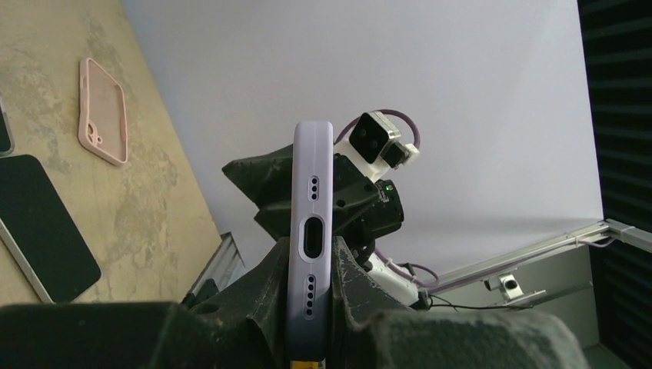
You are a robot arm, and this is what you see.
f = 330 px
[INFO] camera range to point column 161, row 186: 0.568 m.
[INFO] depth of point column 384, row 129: 0.322 m.
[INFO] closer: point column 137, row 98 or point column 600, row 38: Point column 137, row 98.
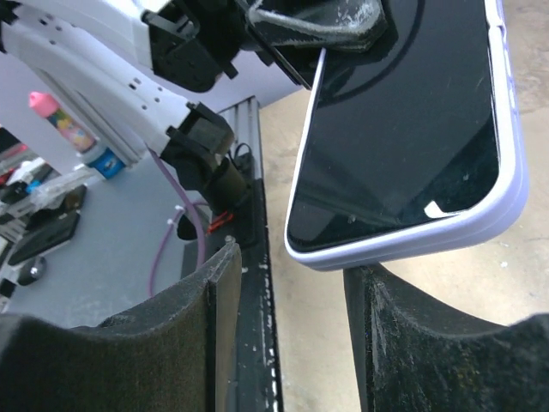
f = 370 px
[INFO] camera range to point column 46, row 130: 0.941 m.
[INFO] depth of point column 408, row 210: 0.094 m.
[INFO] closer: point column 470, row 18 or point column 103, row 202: Point column 470, row 18.
